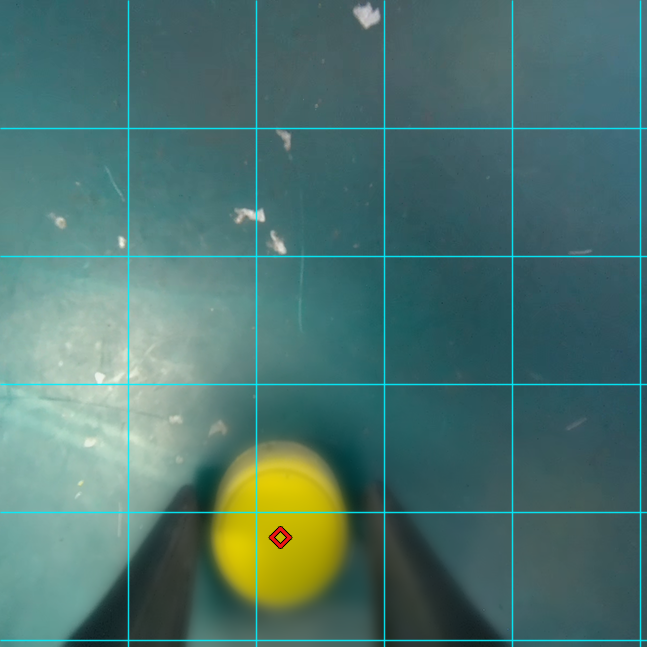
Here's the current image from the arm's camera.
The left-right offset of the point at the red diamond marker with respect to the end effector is 0.1 centimeters right.
